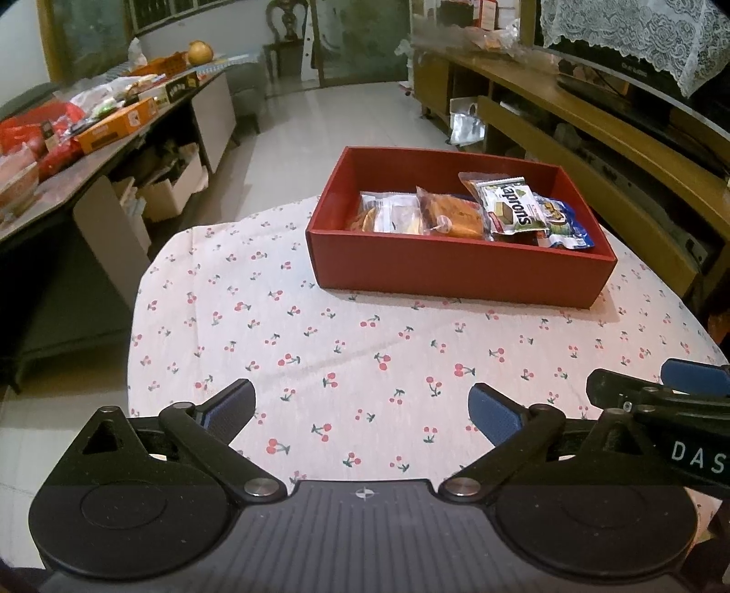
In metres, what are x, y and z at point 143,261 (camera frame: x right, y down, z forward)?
(-0.384, -0.081, 0.505)

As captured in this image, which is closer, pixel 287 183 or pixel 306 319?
pixel 306 319

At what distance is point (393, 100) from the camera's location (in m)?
1.773

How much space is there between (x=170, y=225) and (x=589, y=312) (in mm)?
864

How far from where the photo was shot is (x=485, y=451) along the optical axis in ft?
0.728

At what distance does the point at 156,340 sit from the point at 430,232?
27.6 cm

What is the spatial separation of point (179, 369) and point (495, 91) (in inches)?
35.66

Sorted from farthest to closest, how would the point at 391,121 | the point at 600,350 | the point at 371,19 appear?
the point at 371,19 > the point at 391,121 > the point at 600,350

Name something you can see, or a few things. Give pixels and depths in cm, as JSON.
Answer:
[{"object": "red box", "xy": [456, 269], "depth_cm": 29.0}, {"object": "snack packets", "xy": [507, 210], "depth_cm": 30.9}, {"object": "cherry-print counter", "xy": [319, 345], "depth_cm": 28.9}]

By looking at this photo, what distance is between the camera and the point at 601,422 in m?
0.073

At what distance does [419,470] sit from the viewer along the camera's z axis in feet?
0.711

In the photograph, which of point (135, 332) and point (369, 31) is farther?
point (369, 31)

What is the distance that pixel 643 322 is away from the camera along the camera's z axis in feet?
0.923

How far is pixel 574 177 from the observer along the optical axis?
18.71 inches

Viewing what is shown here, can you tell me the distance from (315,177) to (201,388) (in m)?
0.984

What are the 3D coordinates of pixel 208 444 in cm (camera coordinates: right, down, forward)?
(-3.8, 3.3, 7.2)

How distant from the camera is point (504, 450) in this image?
2.71 inches

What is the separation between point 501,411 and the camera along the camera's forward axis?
0.107 m
